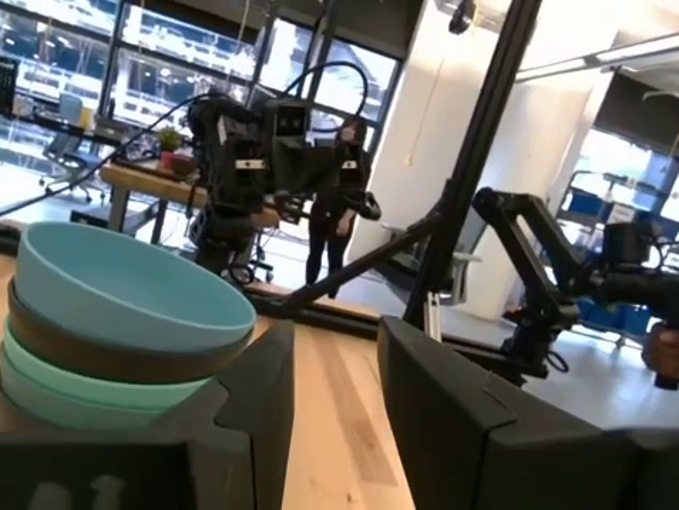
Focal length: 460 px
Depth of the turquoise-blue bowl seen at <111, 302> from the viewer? 220 mm
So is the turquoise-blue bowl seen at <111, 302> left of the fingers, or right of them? Left
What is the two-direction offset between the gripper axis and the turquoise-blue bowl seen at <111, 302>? Left 97 mm / down 40 mm
